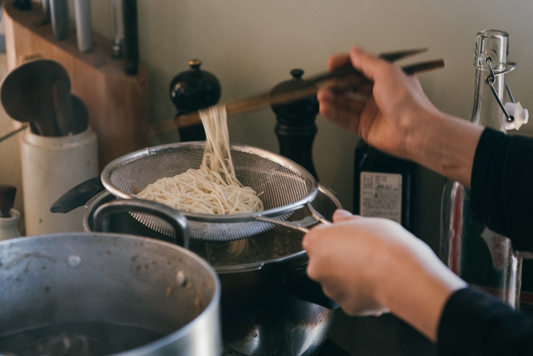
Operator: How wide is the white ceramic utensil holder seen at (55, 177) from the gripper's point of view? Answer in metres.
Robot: About 0.093 metres across.
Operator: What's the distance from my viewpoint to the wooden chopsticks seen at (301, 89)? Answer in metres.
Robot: Roughly 0.738 metres from the viewpoint.
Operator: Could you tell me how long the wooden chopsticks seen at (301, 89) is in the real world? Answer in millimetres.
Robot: It measures roughly 278 millimetres.
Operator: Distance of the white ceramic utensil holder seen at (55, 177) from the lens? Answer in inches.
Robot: 38.5 inches from the camera.
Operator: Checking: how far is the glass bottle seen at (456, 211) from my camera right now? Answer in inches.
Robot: 34.1 inches.
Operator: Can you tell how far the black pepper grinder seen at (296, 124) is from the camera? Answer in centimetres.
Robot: Around 95.9 centimetres.
